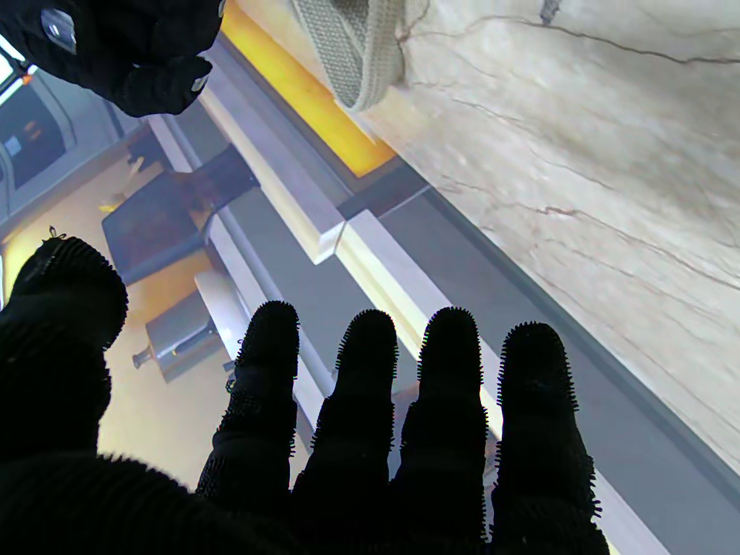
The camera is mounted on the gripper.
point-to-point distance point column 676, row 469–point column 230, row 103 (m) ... 0.761
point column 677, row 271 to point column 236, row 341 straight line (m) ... 0.426
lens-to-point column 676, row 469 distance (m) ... 0.366
